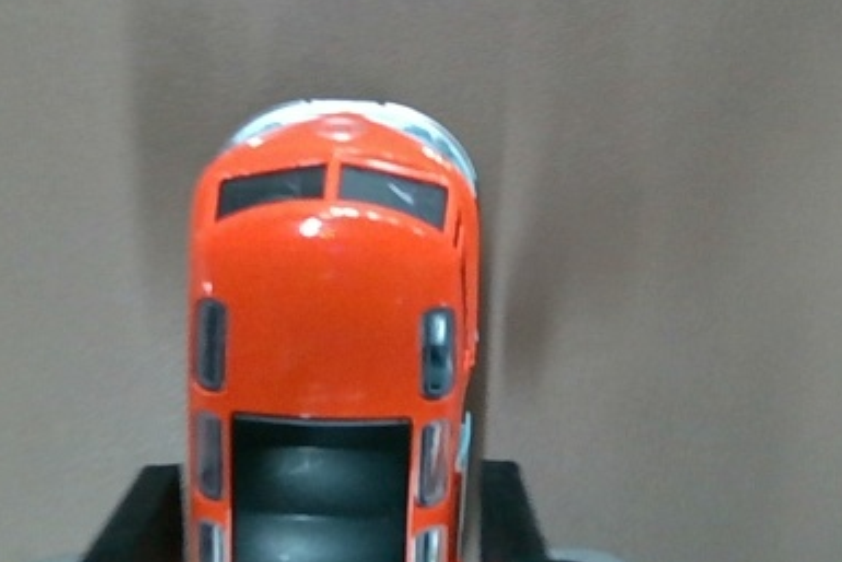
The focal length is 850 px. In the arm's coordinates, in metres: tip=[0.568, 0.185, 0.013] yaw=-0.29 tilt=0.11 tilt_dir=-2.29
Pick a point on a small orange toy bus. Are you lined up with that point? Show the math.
Small orange toy bus: at (337, 224)
Where the gripper would land: (331, 504)
Gap right in the image ≈ 0.005 m
Gap up in the image ≈ 0.062 m
Image right, in the arm's axes = (cos(yaw), sin(yaw)) = (cos(-0.29), sin(-0.29)) = (0.958, -0.286)
Image up, in the arm's axes = (-sin(yaw), cos(yaw)) = (0.286, 0.958)
Move = gap right * image right + gap up * image up = 0.005 * (0.958, -0.286) + 0.062 * (0.286, 0.958) = (0.023, 0.058) m
New position = tip + move = (0.568, 0.185) + (0.023, 0.058) = (0.591, 0.243) m
Distance to move = sqrt(0.023^2 + 0.058^2) = 0.062 m
Lined up (within 0.02 m)? 0.062 >= 0.02, so no
